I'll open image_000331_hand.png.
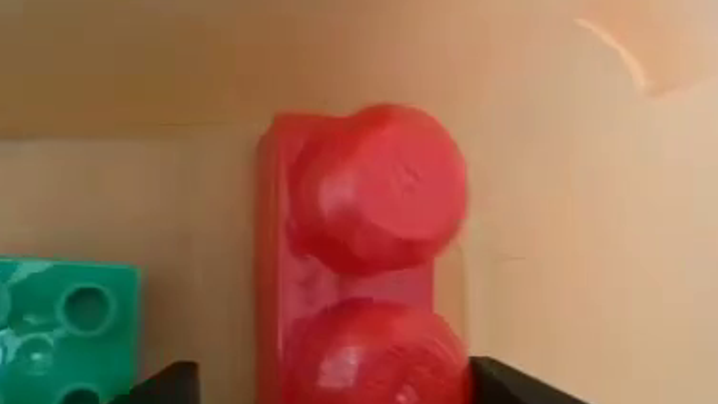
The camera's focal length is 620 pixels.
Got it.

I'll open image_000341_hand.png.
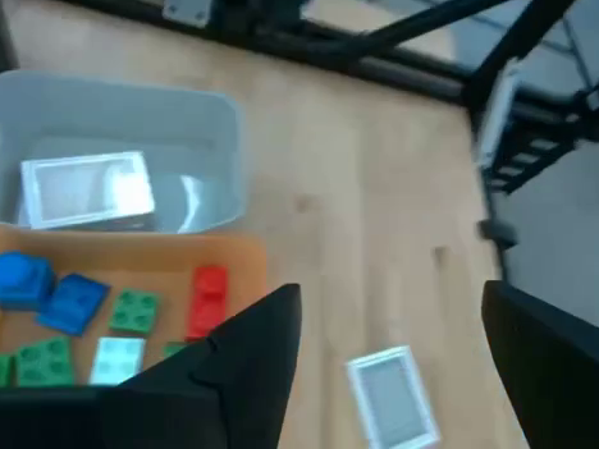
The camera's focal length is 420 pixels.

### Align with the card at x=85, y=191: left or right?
Left

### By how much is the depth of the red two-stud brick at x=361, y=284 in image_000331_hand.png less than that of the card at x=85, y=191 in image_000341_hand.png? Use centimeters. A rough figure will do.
25 cm

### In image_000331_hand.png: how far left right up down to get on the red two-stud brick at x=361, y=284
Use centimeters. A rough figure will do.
Right by 0 cm, up by 2 cm

